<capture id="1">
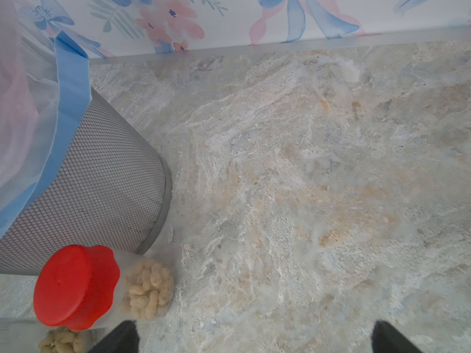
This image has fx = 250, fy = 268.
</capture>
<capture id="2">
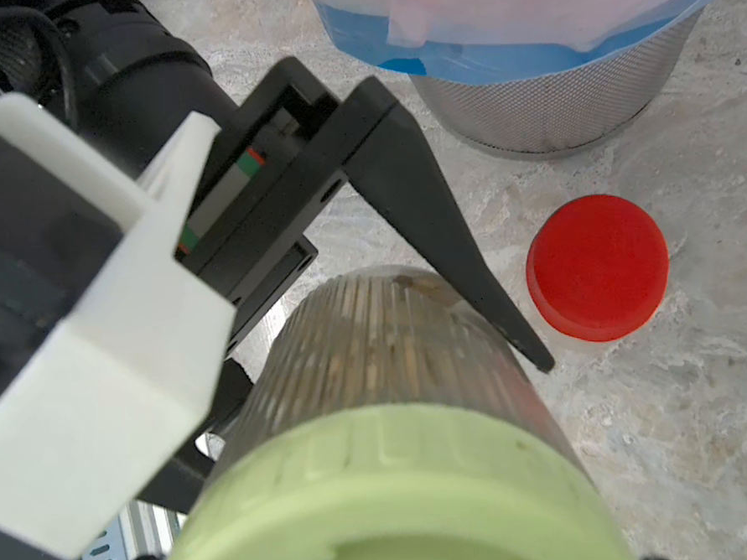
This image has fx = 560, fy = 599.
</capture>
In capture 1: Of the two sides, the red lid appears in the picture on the left.
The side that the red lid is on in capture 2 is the right.
